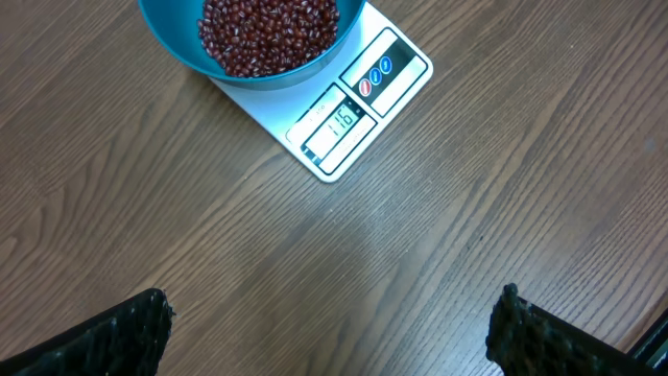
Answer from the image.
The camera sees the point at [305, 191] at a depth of 32.4 cm.
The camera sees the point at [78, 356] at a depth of 6.3 cm.
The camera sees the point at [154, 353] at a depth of 8.9 cm.
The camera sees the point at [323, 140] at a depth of 31.1 cm.
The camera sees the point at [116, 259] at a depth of 32.1 cm.
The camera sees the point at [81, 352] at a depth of 6.4 cm.
